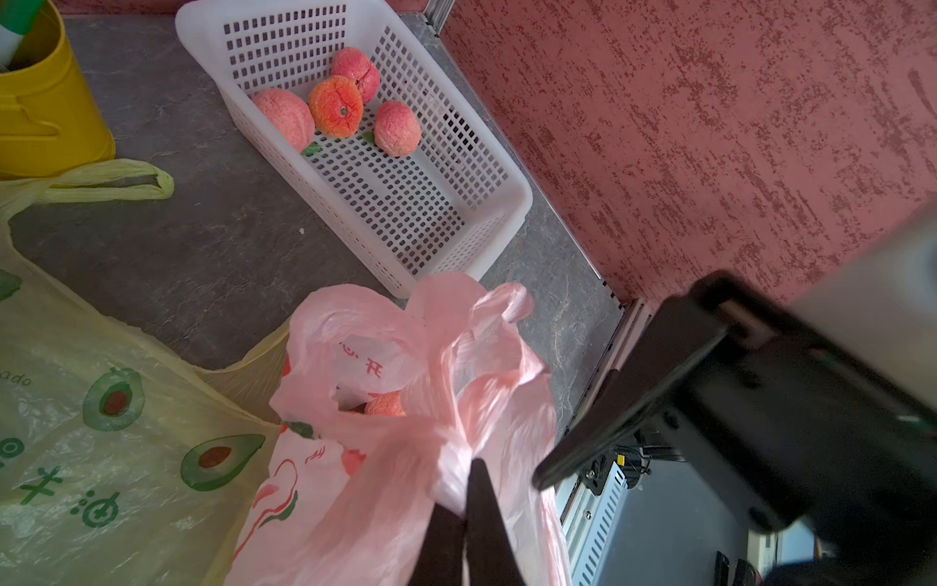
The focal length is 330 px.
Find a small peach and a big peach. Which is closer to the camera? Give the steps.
Small peach: at (398, 131), depth ≈ 44.0 cm
Big peach: at (336, 106), depth ≈ 39.8 cm
Comparison: 39.8 < 44.0
Answer: big peach
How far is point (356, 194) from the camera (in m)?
0.435
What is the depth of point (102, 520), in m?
0.226
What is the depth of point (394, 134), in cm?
44.1
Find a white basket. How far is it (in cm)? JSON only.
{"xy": [427, 212], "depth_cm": 49.0}
